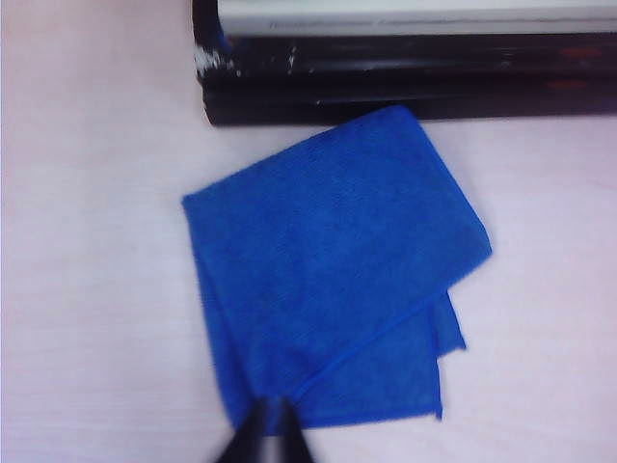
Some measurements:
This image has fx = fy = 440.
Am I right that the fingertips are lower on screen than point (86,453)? No
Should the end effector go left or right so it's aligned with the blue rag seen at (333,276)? Right
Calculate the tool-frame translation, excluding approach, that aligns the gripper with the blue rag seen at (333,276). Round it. Right 0.02 metres; down 0.09 metres
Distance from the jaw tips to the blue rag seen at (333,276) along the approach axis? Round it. 0.16 metres
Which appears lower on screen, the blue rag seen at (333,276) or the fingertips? The fingertips
